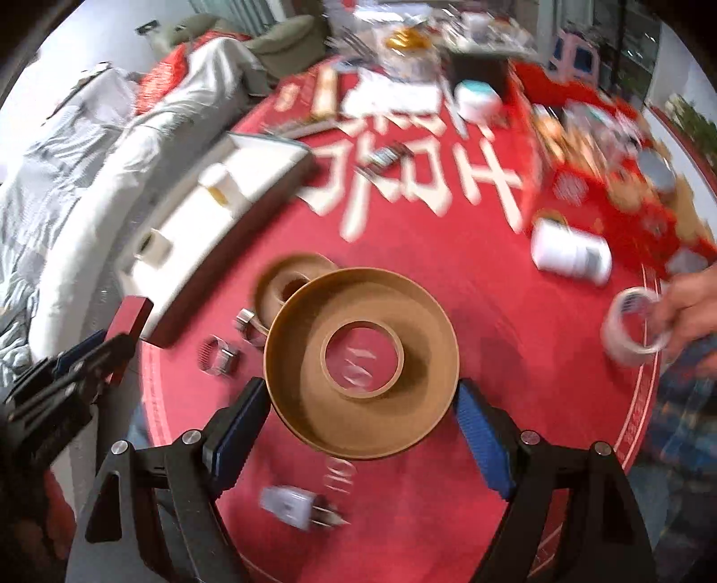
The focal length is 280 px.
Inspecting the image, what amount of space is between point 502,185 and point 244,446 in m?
0.316

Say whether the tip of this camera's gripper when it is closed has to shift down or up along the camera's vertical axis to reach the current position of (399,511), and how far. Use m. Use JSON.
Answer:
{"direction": "down", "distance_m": 0.112}

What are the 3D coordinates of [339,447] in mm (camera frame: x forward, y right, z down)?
(103, -9, 58)

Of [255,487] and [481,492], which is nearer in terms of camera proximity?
[481,492]

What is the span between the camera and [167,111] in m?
0.718

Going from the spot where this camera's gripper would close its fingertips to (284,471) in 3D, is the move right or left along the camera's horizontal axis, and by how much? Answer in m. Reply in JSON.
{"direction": "left", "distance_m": 0.063}

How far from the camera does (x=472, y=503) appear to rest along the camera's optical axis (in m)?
0.152

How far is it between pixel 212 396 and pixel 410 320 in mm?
205

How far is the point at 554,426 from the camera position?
16.0cm

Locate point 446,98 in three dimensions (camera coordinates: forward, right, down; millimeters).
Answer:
(341, 137, -339)

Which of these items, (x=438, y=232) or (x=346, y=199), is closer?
(x=438, y=232)

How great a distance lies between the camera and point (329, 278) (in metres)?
0.122

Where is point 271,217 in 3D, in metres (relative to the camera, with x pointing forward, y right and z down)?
(0.291, -0.102, -0.102)

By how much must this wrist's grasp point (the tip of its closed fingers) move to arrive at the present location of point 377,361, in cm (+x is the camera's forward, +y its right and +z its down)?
(7.9, 1.1, 0.5)

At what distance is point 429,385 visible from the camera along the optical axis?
0.113 metres

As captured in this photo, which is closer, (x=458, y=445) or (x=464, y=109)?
(x=458, y=445)

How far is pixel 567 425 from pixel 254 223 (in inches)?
14.04

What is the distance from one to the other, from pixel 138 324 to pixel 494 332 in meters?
0.267

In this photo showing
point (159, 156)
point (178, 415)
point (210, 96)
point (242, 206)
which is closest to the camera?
point (178, 415)

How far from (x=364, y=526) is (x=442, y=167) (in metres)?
0.354

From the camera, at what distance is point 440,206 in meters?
0.254

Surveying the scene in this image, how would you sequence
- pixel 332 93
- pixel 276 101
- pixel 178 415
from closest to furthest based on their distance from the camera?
pixel 178 415 < pixel 332 93 < pixel 276 101

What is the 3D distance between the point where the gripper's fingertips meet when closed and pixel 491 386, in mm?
113

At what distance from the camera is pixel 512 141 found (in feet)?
0.916

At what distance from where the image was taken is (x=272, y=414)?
0.206 metres

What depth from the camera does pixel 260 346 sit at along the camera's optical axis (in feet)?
0.747

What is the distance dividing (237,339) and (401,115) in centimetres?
37.1
